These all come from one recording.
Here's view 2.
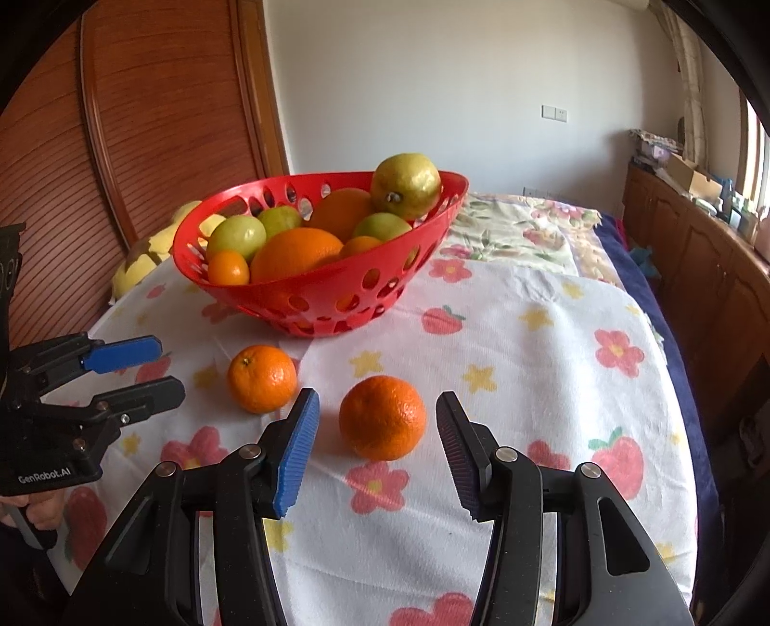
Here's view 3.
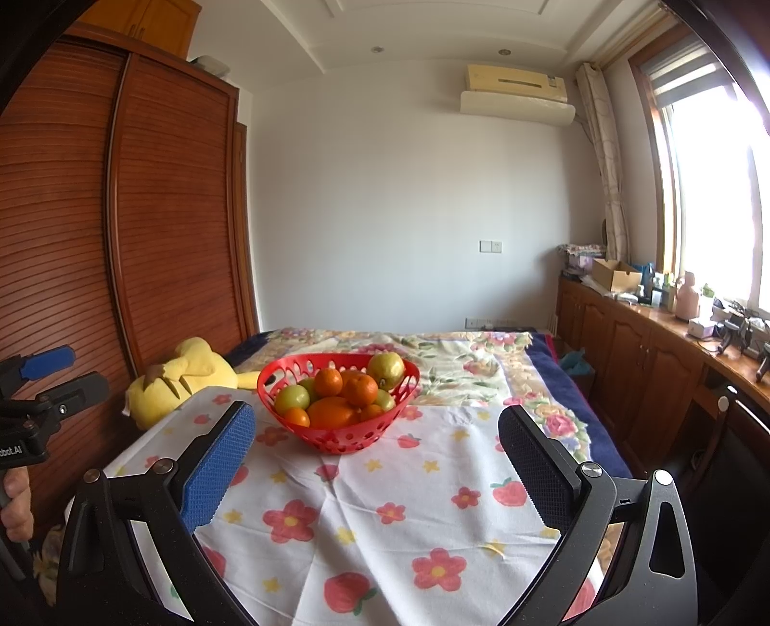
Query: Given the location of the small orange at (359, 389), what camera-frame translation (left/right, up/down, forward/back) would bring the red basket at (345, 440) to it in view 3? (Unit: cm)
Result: 1.6 cm to the right / 5.8 cm up / 3.3 cm forward.
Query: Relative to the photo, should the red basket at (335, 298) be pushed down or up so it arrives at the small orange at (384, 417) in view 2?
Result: Down.
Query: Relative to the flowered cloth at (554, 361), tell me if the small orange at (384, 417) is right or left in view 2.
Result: Left.
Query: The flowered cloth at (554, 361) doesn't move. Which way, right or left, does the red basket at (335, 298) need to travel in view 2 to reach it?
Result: Right.
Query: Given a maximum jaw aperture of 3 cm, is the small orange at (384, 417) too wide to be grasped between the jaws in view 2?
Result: Yes.
